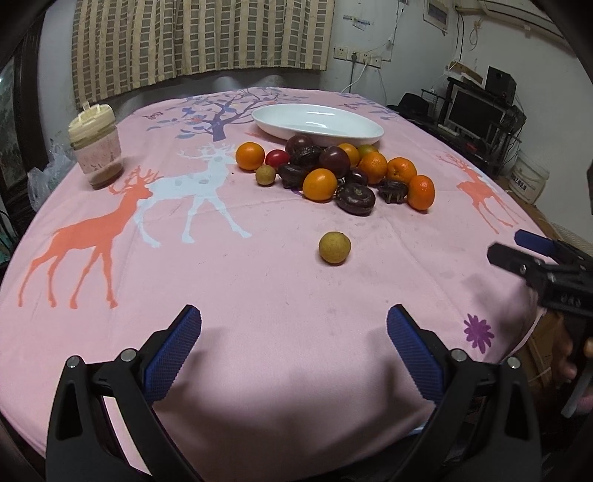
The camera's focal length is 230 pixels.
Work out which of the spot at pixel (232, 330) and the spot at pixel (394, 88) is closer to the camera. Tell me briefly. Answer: Pretty sure it's the spot at pixel (232, 330).
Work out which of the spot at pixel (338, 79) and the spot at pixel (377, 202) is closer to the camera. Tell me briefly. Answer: Pretty sure it's the spot at pixel (377, 202).
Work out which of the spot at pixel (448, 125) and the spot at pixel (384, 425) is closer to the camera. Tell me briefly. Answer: Pretty sure it's the spot at pixel (384, 425).
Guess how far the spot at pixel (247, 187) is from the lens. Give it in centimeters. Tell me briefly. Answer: I'd estimate 25.5cm.
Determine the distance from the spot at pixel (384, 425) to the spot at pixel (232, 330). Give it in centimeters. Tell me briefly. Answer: 11.0cm
